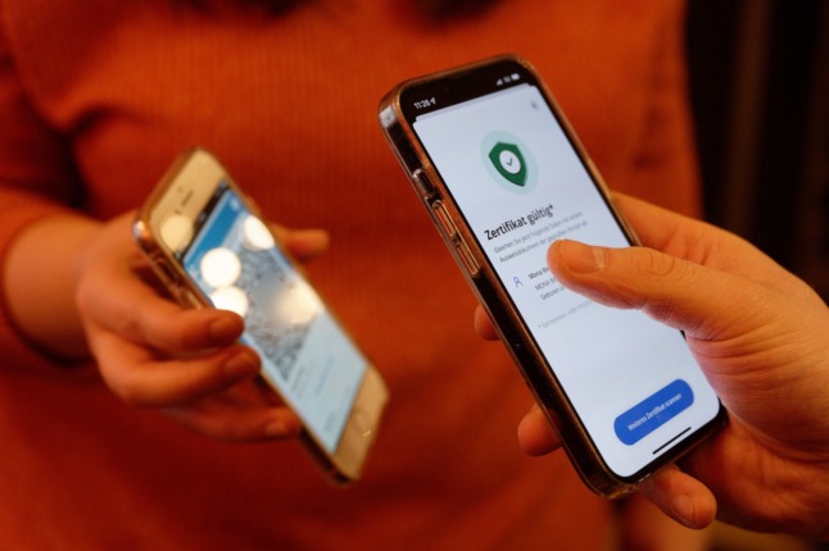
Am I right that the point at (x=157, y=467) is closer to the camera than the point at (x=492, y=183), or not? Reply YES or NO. NO
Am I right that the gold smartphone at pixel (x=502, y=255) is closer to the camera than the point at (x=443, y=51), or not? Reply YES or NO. YES
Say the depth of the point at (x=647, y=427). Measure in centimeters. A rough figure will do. 33
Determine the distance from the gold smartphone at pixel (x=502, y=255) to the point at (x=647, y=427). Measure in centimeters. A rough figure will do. 7
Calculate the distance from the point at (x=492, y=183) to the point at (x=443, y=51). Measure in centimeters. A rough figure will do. 9
